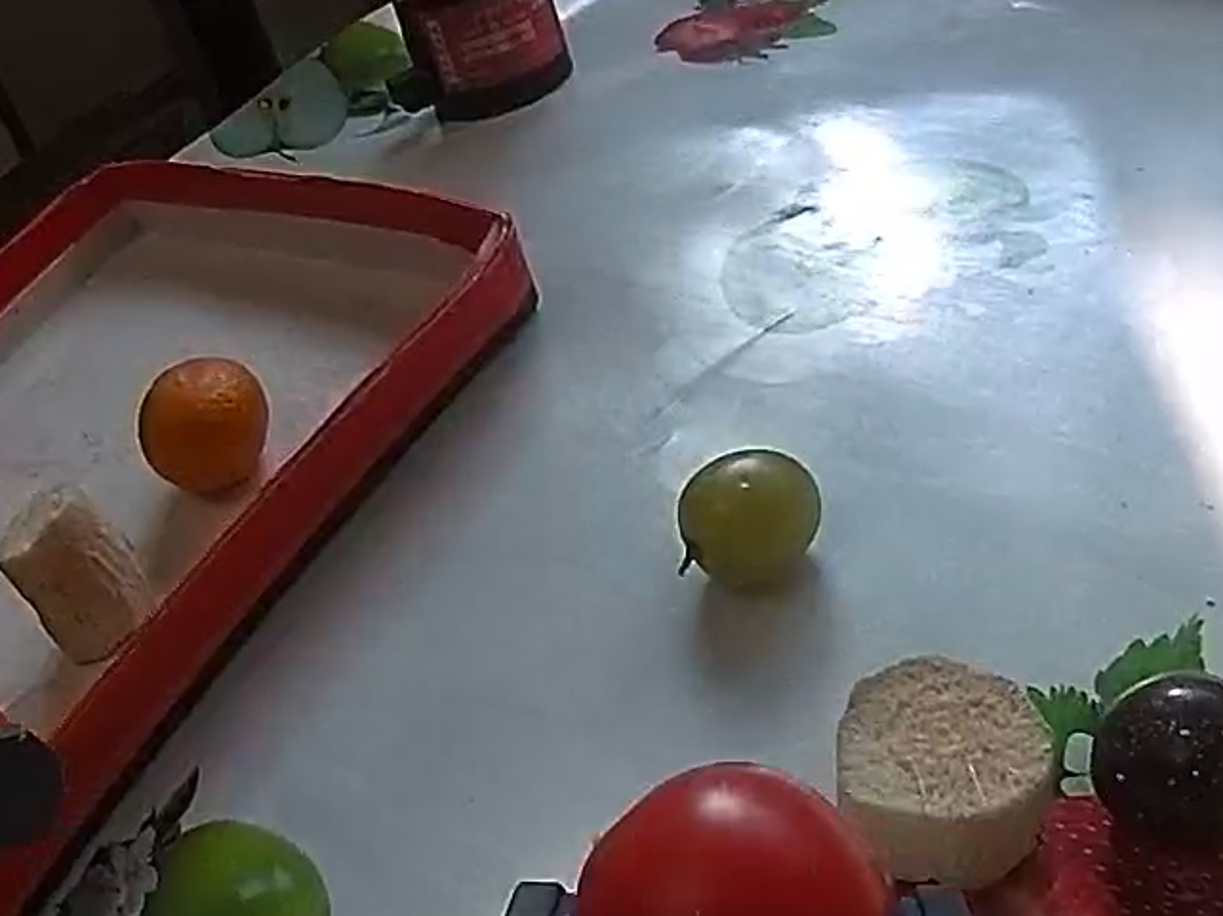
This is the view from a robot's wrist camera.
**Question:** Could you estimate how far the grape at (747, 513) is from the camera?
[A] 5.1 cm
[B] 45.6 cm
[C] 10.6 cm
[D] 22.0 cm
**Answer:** D

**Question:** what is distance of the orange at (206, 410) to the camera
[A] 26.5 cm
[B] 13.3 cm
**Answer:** A

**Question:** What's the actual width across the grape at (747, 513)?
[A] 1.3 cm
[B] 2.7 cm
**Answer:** B

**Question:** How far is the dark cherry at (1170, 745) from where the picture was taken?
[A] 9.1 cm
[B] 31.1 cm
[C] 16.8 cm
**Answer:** C

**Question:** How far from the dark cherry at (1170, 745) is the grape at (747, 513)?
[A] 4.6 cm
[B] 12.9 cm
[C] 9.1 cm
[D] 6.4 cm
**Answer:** C

